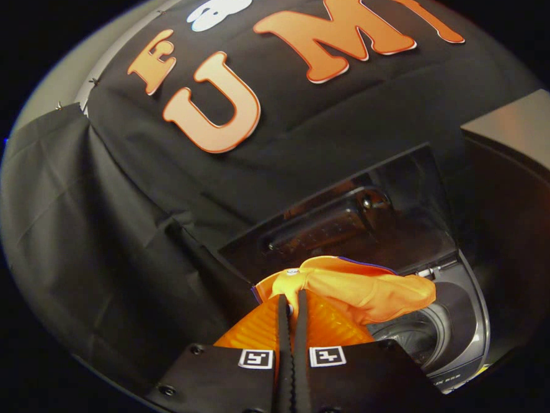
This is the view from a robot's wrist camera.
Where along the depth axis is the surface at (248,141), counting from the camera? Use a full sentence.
The depth of the surface at (248,141) is 0.604 m.

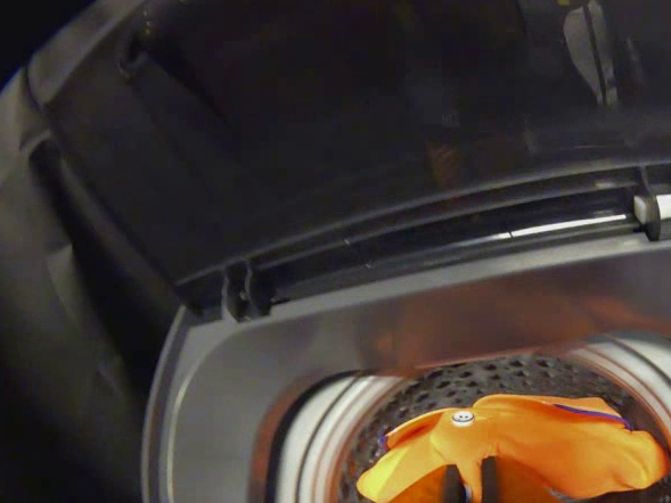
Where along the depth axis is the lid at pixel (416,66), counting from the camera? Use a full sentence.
The depth of the lid at pixel (416,66) is 0.125 m.

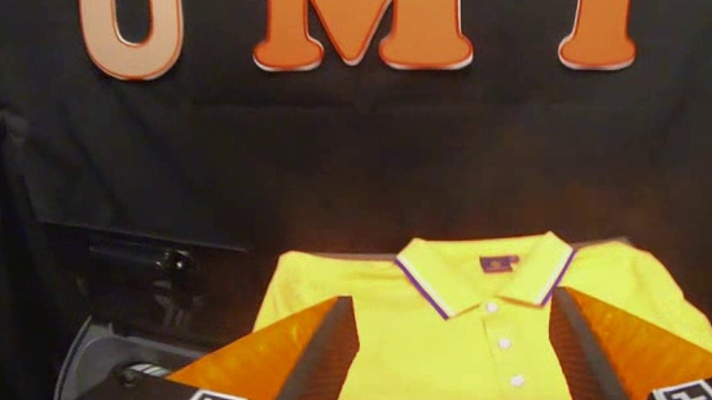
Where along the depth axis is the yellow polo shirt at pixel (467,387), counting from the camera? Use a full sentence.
The depth of the yellow polo shirt at pixel (467,387) is 0.315 m.

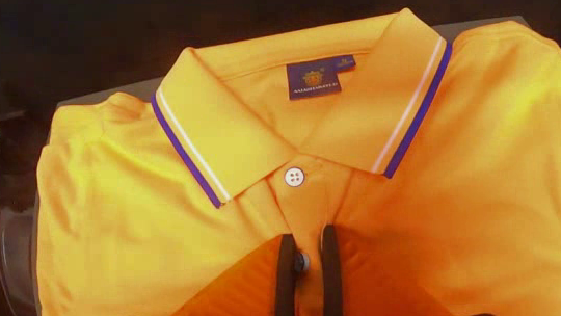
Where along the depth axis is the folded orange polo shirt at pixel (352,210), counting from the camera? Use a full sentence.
The depth of the folded orange polo shirt at pixel (352,210) is 0.161 m.

